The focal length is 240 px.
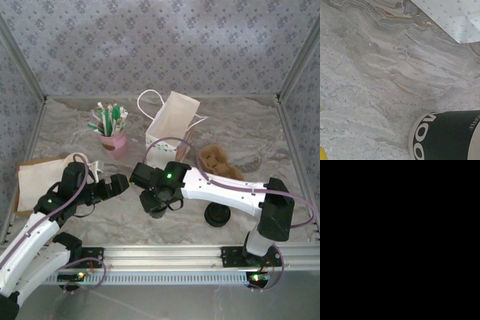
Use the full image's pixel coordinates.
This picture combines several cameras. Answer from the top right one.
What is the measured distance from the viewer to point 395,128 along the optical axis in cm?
25.6

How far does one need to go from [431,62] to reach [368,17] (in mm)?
91

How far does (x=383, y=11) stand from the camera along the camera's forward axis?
0.249 metres

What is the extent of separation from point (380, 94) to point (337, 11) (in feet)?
0.286

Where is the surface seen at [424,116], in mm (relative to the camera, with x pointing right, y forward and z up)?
(28, 272, -41)

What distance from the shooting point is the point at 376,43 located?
245 millimetres

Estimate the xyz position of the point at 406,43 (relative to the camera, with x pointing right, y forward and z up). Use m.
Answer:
(0.008, 0.265, 0.040)

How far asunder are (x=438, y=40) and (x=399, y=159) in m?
0.145

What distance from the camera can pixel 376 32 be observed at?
0.803 feet

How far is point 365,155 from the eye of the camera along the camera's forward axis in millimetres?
237

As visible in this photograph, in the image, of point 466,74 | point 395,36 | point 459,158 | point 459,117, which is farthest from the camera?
point 466,74

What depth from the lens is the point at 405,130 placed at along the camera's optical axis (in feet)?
0.862

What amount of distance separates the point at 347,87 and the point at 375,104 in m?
0.033

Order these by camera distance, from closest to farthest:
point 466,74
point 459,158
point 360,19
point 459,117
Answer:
1. point 459,158
2. point 459,117
3. point 360,19
4. point 466,74

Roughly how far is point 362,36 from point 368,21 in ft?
0.057

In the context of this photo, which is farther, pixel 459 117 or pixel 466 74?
pixel 466 74

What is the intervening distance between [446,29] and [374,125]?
0.472 feet

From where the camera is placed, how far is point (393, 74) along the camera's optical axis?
0.838 ft

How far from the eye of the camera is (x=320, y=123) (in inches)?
8.44

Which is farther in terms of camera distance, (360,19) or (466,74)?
(466,74)

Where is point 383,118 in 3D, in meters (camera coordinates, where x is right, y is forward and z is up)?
(-0.016, 0.248, -0.039)

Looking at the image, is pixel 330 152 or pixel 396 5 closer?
pixel 330 152

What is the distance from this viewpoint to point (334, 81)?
221 mm
